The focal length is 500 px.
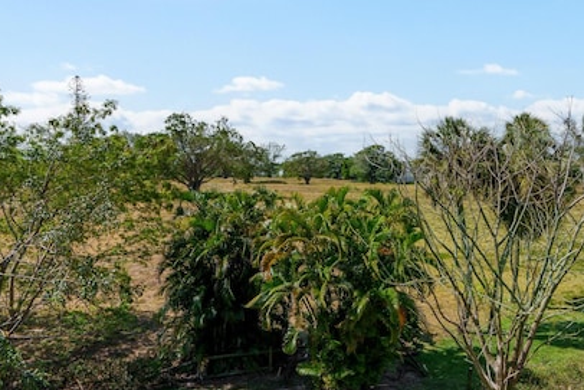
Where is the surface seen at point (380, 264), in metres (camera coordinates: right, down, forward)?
(1.75, 1.35, 9.72)

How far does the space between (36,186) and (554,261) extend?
985 cm

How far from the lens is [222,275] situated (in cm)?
1074

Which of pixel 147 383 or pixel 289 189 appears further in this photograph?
pixel 289 189

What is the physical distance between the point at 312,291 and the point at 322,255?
746mm

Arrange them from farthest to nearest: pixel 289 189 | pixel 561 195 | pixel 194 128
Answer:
pixel 289 189 > pixel 194 128 > pixel 561 195

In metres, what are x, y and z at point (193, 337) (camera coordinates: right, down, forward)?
(-2.07, 3.04, 11.16)

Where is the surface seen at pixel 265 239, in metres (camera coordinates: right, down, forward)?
(-0.52, 0.92, 10.59)

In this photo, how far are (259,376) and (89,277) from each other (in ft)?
15.5

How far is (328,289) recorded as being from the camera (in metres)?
9.77

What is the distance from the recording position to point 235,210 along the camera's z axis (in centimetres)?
1115

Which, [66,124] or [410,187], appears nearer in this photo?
[66,124]

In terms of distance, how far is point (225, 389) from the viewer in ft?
35.8

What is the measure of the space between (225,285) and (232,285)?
260 mm

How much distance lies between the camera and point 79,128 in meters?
11.7

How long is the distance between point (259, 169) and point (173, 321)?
44979 mm

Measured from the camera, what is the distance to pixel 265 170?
211ft

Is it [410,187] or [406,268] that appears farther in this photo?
[410,187]

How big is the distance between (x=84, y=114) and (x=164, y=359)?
583cm

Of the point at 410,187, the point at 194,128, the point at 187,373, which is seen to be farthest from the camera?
the point at 194,128

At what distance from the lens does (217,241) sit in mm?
10526

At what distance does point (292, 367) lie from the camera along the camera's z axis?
11.4 metres

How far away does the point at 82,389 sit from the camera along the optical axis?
1038cm
